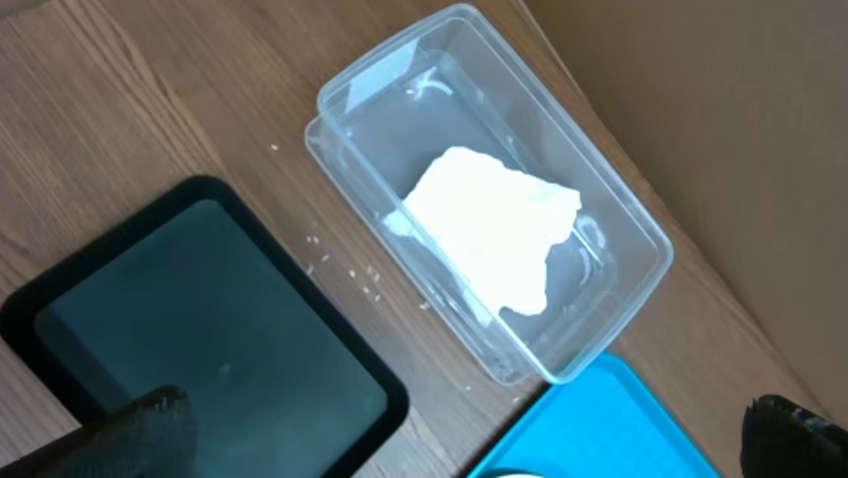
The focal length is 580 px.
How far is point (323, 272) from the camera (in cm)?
52.4
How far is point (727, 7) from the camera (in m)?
0.51
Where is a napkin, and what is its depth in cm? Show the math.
Pixel: (489, 223)
Edge pixels: (463, 280), (509, 169)
Apparent size = sqrt((509 - 463)**2 + (280 - 169)**2) = 120 px
Actual size ~ 12.2 cm
Depth = focal length * actual size / apparent size = 580 * 12.2 / 120 = 59.0 cm
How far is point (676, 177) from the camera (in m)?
0.67
